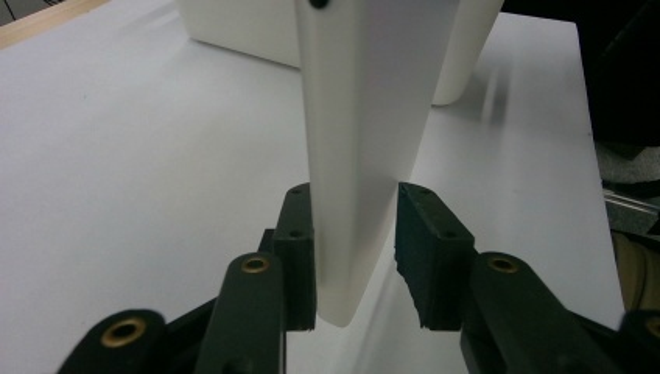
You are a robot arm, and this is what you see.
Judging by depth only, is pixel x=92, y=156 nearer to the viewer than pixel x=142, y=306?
No

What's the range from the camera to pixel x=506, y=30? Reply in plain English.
That's 38.2 cm.

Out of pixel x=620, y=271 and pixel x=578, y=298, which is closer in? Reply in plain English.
The closer one is pixel x=578, y=298.

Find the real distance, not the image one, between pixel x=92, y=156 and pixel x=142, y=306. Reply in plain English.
Straight line: 12.3 cm.

